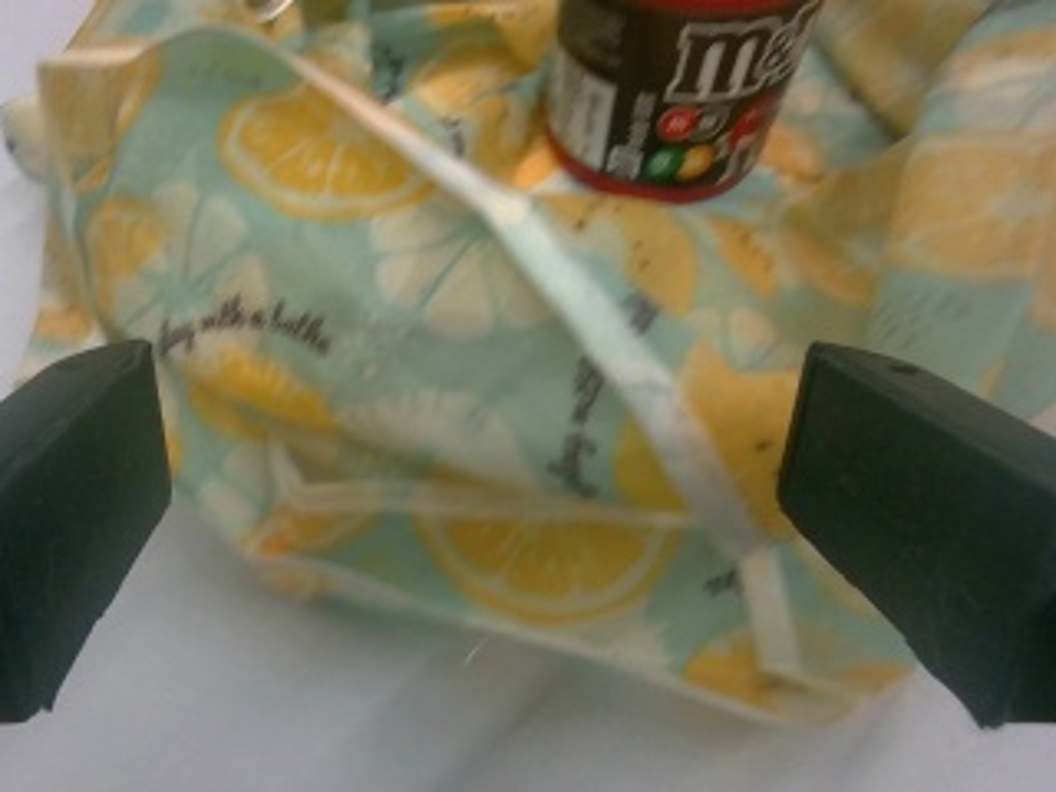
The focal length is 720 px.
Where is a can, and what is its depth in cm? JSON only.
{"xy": [671, 74], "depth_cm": 17.4}
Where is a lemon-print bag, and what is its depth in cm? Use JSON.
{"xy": [480, 351], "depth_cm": 12.2}
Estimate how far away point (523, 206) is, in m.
0.117
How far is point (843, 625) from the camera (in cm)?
13.1
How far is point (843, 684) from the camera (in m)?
0.127
